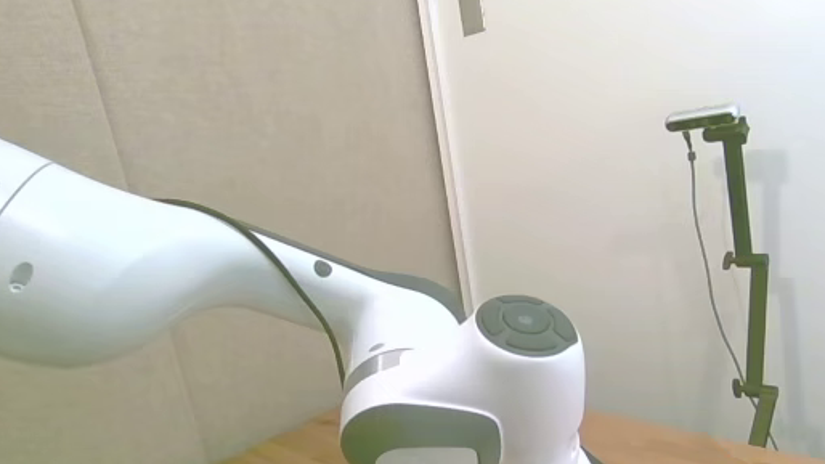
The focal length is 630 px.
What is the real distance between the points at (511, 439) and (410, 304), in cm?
13.3
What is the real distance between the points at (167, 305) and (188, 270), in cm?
2.4
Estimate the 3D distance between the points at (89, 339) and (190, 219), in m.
0.099
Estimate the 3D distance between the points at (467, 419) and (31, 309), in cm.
24.7
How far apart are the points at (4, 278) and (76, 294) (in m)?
0.030
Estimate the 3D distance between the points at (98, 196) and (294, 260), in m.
0.139
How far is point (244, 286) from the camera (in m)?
0.452
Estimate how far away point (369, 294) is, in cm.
49.7
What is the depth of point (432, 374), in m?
0.419
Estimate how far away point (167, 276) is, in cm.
36.1
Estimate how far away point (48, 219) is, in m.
0.319
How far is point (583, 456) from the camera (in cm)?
50.9
